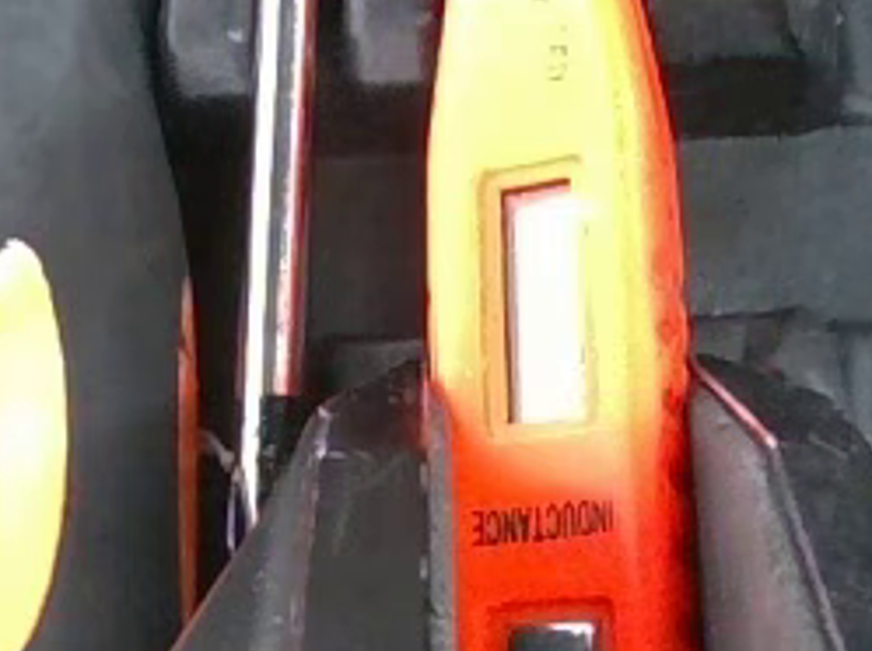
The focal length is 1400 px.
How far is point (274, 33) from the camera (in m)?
0.12
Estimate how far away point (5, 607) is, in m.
0.10
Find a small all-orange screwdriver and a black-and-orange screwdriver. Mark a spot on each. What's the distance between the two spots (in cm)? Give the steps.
Small all-orange screwdriver: pixel (551, 334), depth ≈ 9.4 cm
Black-and-orange screwdriver: pixel (22, 435), depth ≈ 10.5 cm
Gap in the image plane ≈ 4.0 cm
Depth gap = 10.5 - 9.4 = 1.1 cm
Total distance = √(gap in the image plane² + depth gap²) = √(4.0² + 1.1²) = 4.1 cm
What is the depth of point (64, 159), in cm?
11.2
